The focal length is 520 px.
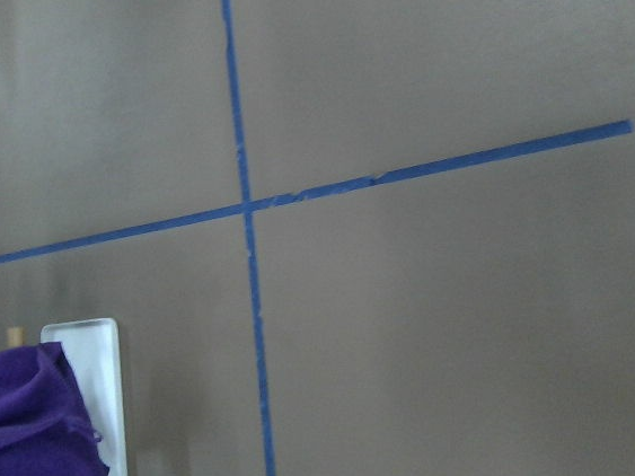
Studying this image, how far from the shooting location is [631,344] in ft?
1.230

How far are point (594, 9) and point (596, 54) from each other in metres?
0.035

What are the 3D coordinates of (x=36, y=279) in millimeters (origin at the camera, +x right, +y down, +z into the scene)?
(-335, 49, 614)

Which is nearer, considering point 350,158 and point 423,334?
point 423,334

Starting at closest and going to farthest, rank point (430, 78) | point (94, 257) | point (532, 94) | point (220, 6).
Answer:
1. point (532, 94)
2. point (430, 78)
3. point (220, 6)
4. point (94, 257)

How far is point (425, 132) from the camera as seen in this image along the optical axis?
17.45 inches

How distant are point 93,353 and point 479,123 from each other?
1.508 ft

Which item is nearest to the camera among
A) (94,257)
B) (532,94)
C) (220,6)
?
(532,94)

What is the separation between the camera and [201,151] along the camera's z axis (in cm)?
53.2

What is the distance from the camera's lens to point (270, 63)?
50.8 centimetres

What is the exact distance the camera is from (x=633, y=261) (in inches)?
14.90

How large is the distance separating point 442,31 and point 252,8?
0.639 feet

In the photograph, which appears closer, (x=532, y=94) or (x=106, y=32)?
(x=532, y=94)

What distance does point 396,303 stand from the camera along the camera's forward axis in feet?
1.453

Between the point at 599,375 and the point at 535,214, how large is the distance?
12.5 centimetres

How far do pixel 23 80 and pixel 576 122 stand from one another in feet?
2.057

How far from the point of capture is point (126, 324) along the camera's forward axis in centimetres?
55.5

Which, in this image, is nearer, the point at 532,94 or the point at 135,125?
the point at 532,94

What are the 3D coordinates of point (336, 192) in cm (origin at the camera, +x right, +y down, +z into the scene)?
(1.7, -4.1, 47.1)

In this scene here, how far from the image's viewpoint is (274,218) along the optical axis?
494 mm

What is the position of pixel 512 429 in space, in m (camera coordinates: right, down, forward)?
(0.149, 0.146, 0.401)

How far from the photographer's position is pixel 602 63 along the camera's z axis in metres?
0.395

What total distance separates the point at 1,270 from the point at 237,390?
0.363 meters
